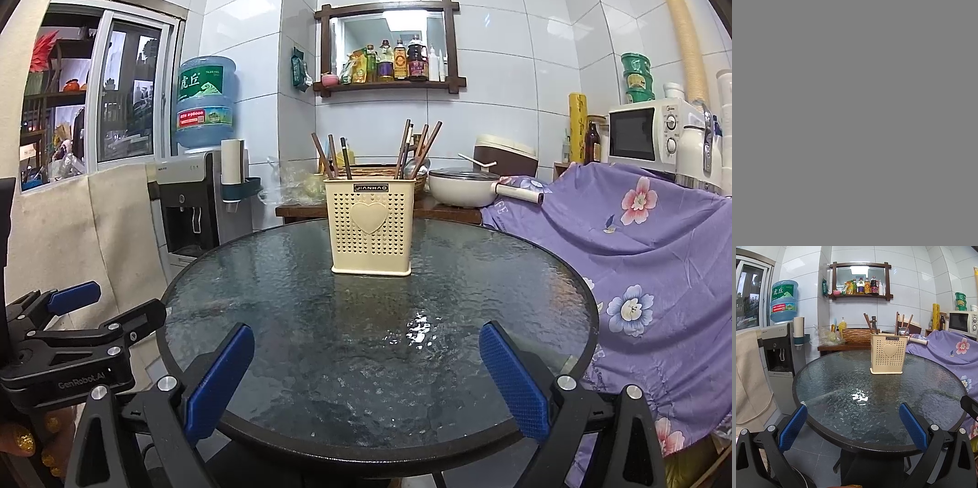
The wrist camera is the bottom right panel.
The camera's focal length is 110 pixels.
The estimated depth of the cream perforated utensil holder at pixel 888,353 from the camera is 42.0 centimetres.
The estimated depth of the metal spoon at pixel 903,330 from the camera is 43.4 centimetres.
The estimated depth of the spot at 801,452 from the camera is 65.6 centimetres.
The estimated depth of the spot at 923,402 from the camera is 27.5 centimetres.
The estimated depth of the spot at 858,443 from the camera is 17.0 centimetres.
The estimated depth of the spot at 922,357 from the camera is 70.1 centimetres.
